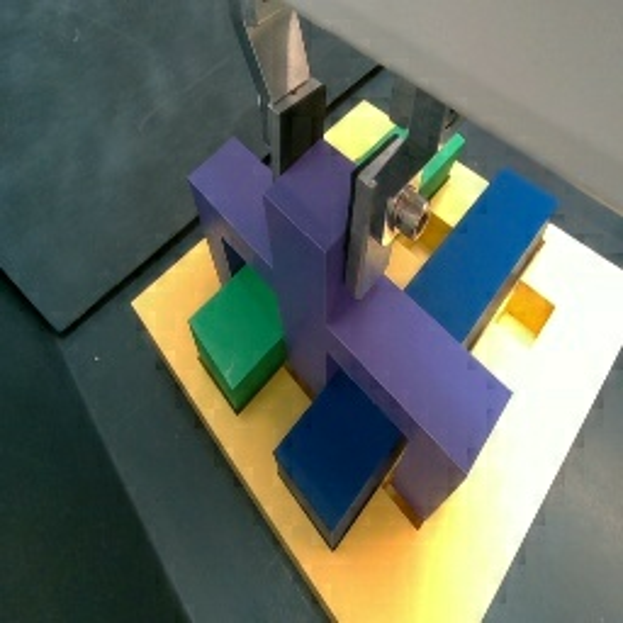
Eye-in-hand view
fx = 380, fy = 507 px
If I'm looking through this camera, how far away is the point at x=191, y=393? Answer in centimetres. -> 21.7 centimetres.
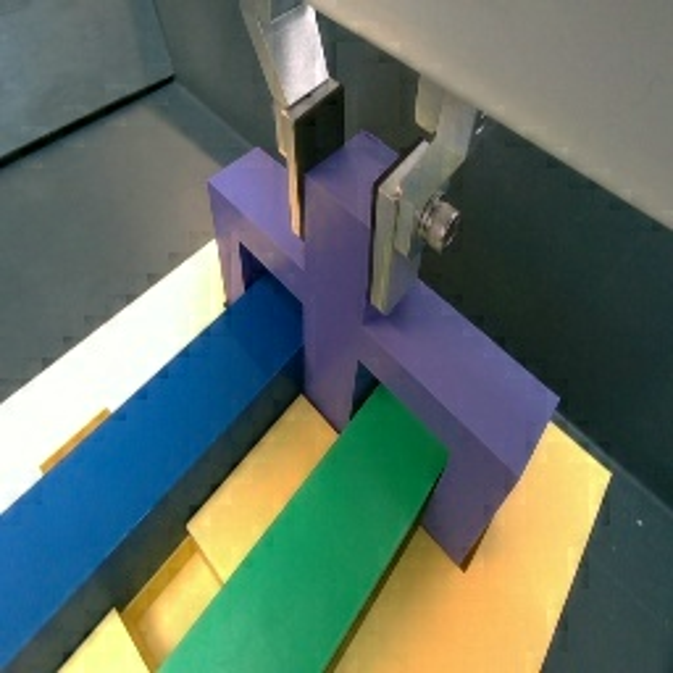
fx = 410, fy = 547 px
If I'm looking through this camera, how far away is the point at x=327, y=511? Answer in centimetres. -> 15.1 centimetres.
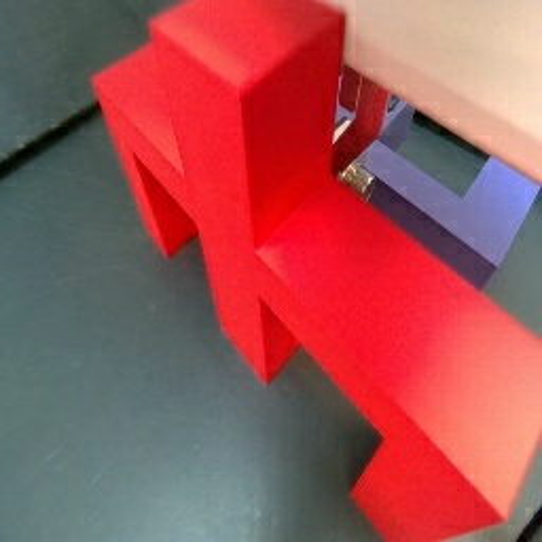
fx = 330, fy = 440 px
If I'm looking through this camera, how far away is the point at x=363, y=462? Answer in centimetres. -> 12.5 centimetres.
